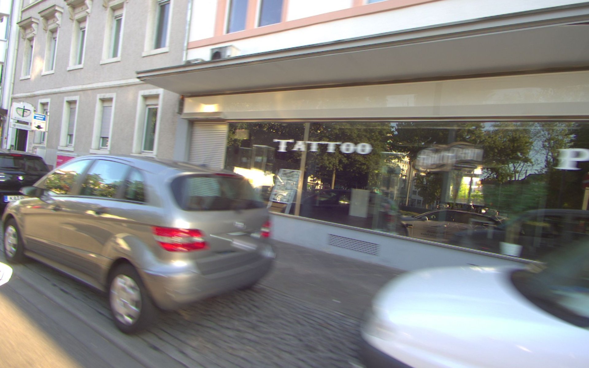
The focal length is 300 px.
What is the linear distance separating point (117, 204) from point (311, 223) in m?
4.47

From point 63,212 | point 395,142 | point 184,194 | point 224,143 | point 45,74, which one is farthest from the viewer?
point 45,74

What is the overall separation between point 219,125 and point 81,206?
19.7 feet

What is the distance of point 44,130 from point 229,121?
11.0 m

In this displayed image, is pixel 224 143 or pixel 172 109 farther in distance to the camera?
pixel 172 109

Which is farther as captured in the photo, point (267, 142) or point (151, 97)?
point (267, 142)

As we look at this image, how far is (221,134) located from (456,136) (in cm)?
757

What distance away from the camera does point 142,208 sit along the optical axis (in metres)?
2.79

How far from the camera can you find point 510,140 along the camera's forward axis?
973 cm

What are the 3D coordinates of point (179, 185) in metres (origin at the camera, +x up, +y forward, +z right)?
(0.06, 2.85, -1.10)

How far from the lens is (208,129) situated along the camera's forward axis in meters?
8.98

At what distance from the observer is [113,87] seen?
11.6 meters

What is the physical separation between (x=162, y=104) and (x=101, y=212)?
801 cm

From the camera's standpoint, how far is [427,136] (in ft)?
35.0

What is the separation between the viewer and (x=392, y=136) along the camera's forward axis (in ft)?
37.0

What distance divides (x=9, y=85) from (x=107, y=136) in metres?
11.3

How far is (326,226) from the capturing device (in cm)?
668

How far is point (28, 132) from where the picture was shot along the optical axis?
15.6m

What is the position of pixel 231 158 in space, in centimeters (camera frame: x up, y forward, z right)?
(120, 1110, -235)

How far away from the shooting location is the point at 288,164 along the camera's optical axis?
14.3 m

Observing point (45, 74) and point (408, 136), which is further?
point (45, 74)

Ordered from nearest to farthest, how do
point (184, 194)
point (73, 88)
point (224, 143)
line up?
point (184, 194)
point (224, 143)
point (73, 88)

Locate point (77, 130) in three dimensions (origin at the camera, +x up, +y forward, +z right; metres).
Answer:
(2.57, 12.99, -9.35)
